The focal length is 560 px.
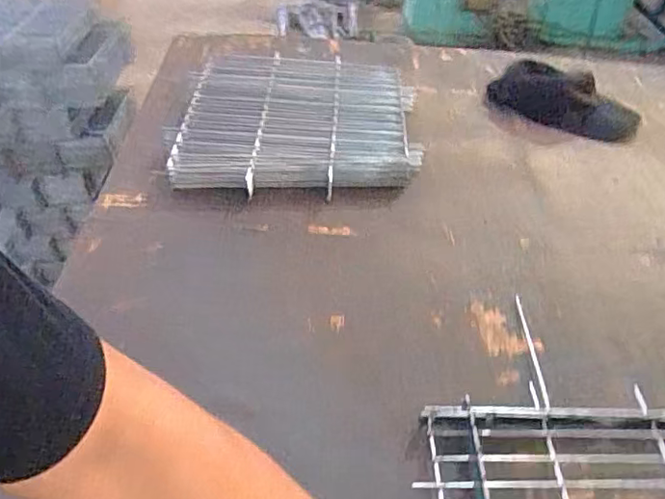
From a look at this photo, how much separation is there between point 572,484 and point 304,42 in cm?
94.6

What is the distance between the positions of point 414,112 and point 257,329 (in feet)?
1.752

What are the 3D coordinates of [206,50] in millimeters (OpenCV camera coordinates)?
(-255, -403, 1136)

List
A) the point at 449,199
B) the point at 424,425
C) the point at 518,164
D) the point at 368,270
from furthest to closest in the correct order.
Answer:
the point at 518,164, the point at 449,199, the point at 368,270, the point at 424,425

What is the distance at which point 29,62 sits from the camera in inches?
49.13

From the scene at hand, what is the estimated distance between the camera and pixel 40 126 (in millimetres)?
1352

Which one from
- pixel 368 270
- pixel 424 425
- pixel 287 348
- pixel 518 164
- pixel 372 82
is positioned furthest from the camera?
pixel 372 82

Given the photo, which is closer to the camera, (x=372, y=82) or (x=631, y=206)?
(x=631, y=206)

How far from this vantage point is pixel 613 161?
0.934 m

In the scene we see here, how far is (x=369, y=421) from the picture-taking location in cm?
56.7

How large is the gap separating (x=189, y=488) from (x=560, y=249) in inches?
25.08

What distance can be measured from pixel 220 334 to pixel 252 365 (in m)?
0.058

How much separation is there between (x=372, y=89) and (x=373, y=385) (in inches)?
22.61

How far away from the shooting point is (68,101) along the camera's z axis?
4.300 ft

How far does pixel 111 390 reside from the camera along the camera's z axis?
28.5cm

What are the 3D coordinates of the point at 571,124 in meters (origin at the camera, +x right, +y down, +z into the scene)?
(0.419, -0.219, 0.985)

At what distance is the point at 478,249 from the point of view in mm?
765

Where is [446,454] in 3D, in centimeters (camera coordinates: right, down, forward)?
(10.9, 19.6, 53.6)

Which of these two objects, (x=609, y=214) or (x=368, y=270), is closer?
(x=368, y=270)

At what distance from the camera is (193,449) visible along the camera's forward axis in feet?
0.991

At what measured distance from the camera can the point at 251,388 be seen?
2.004 ft

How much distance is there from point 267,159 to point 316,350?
0.321 metres

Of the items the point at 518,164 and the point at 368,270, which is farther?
the point at 518,164
